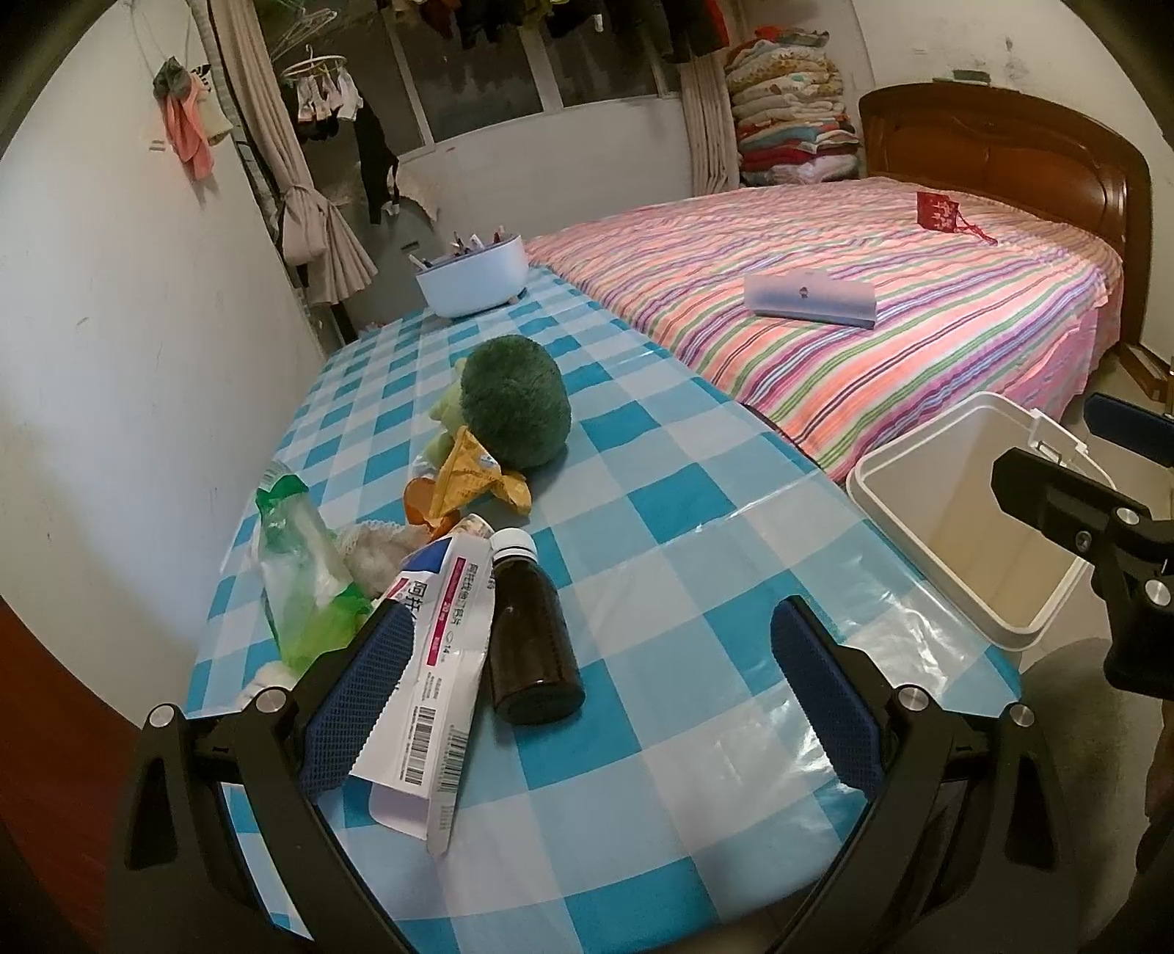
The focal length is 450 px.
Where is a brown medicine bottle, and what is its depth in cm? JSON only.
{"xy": [533, 632], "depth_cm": 20.1}
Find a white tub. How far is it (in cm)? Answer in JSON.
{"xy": [474, 283], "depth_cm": 72.8}
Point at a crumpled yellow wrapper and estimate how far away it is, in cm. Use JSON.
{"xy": [474, 478], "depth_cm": 29.6}
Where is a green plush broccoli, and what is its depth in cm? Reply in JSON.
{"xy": [514, 401], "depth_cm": 29.6}
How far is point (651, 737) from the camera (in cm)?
18.1
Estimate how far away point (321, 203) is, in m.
1.225
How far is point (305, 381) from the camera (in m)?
1.225
